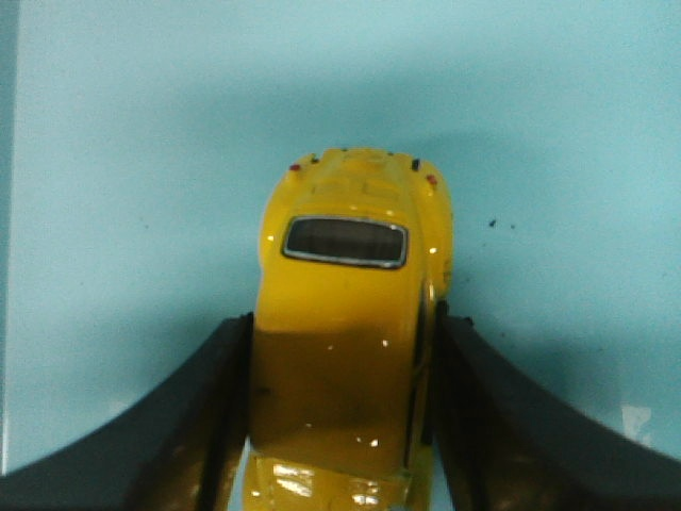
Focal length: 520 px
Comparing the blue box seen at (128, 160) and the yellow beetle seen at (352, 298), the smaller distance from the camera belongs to the yellow beetle.
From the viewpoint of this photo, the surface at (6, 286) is 16.7 centimetres away.
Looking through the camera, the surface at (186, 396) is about 8.2 centimetres away.
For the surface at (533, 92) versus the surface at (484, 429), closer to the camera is the surface at (484, 429).
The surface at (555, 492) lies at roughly 6.2 centimetres from the camera.
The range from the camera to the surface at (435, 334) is 11.4 centimetres.
